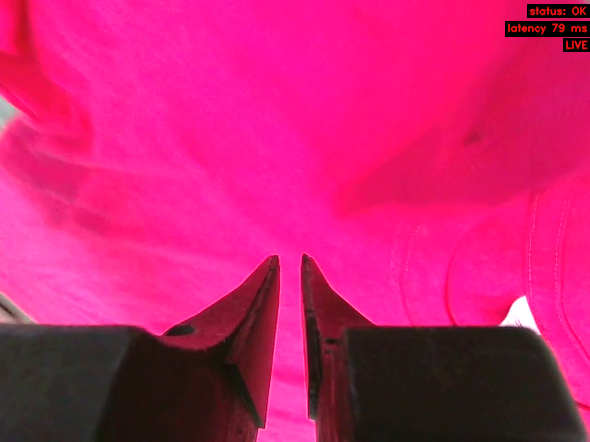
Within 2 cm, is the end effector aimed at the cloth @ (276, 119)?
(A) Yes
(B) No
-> B
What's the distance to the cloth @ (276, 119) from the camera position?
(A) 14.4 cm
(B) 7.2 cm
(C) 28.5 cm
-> A
